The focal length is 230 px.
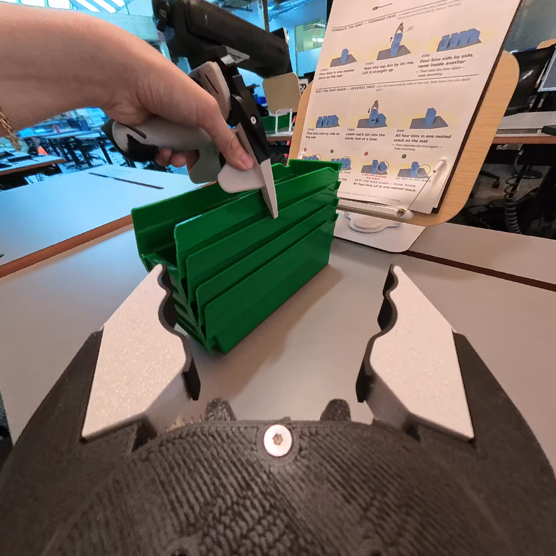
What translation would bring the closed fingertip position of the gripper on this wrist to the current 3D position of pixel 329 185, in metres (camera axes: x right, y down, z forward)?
(0.078, -0.125, 0.201)

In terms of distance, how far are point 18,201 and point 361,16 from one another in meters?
1.473

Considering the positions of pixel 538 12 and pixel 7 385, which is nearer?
pixel 7 385

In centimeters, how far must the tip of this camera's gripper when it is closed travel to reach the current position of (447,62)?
42.7

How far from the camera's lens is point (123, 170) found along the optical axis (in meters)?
1.345

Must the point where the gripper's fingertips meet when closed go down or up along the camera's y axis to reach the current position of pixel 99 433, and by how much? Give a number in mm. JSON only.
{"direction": "down", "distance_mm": 51}

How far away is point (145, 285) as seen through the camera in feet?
0.337

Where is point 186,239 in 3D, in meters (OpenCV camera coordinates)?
(-0.083, -0.034, 0.211)

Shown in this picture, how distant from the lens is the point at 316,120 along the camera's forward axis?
18.33 inches

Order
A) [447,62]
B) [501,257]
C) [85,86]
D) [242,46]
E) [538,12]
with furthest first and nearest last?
[538,12], [501,257], [447,62], [242,46], [85,86]

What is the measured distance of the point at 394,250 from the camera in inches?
18.54

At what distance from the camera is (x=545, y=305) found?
1.087 feet

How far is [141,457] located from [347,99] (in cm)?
54.5

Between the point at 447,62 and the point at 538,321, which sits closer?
the point at 538,321

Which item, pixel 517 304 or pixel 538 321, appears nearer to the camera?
pixel 538 321

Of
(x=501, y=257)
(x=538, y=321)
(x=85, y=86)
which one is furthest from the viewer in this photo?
(x=501, y=257)

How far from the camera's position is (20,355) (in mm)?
365

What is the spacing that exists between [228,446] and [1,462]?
0.427 m

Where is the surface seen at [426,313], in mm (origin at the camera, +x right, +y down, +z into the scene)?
(57, 14, 89)

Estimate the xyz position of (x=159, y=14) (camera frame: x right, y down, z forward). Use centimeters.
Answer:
(-9.5, -21.2, 18.8)

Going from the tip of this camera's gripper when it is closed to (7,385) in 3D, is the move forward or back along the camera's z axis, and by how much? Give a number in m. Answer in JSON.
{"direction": "forward", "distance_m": 0.171}

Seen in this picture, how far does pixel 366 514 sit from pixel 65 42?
256mm

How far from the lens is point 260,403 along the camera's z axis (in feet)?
0.881

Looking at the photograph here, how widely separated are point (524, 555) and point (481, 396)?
0.030 m

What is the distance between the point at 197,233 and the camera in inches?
8.55

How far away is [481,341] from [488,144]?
270 millimetres

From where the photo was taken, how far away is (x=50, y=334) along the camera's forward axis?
39.4 centimetres
